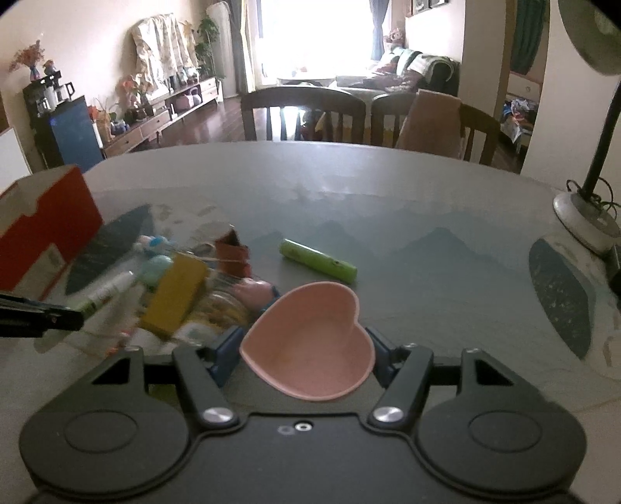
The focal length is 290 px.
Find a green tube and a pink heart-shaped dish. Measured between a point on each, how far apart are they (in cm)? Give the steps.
Green tube: at (318, 260), depth ≈ 27.4 cm
Pink heart-shaped dish: at (311, 341), depth ≈ 13.2 cm
Gap across the image ≈ 4.3 cm
Depth gap = 27.4 − 13.2 = 14.2 cm
Total distance = √(gap across the image² + depth gap²) = √(4.3² + 14.2²) = 14.8 cm
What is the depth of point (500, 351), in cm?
20.4
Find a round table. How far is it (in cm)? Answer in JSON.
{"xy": [427, 202], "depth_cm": 36.3}
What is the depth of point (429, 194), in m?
0.376
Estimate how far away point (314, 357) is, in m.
0.125
